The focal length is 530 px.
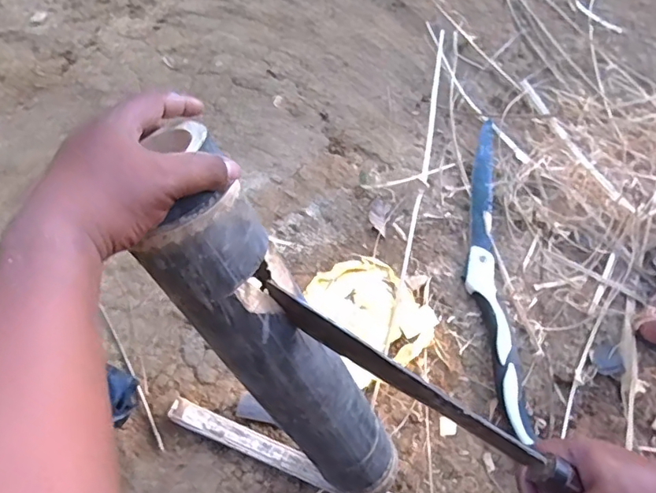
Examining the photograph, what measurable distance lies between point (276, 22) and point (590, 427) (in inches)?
39.00

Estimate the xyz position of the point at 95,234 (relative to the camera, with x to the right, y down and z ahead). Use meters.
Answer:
(-0.122, -0.006, 0.282)

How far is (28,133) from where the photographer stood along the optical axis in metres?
0.976

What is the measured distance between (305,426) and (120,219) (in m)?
0.295

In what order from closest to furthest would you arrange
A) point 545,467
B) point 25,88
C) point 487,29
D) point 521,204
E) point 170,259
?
point 170,259 < point 545,467 < point 521,204 < point 25,88 < point 487,29

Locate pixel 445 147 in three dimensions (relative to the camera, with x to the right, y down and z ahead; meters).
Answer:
(0.213, -0.179, 0.949)

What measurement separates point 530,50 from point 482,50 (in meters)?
0.101

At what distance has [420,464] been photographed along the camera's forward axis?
2.209ft

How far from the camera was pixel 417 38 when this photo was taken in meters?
1.138

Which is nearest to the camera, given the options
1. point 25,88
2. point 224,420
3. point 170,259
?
point 170,259

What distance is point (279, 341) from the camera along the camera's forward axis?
16.52 inches

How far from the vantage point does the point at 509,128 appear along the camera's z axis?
0.974 meters

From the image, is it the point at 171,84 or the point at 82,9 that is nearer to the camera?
the point at 171,84

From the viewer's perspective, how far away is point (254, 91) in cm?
102.8

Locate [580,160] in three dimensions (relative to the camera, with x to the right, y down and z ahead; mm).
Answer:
(435, -148, 892)

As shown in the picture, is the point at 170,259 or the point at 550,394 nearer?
the point at 170,259

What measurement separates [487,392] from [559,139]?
49.0cm

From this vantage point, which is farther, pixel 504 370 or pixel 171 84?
pixel 171 84

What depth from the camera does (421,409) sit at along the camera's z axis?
0.700 metres

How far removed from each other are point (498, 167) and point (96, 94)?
2.545 ft

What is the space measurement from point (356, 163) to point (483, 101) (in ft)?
0.997

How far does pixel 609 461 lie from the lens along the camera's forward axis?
39.8 centimetres

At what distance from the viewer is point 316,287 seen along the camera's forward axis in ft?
2.576
